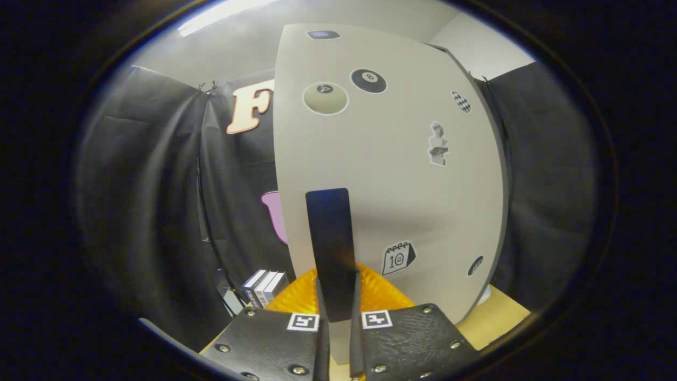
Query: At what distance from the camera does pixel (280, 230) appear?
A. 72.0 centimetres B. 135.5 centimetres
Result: A
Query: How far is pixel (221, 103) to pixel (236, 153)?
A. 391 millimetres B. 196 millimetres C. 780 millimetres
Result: A
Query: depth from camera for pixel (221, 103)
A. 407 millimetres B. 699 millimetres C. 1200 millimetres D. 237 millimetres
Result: B
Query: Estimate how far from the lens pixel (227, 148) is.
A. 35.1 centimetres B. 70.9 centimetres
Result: B
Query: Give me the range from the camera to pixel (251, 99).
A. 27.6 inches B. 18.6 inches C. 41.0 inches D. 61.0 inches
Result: A
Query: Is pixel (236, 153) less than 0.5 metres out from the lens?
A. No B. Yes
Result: A
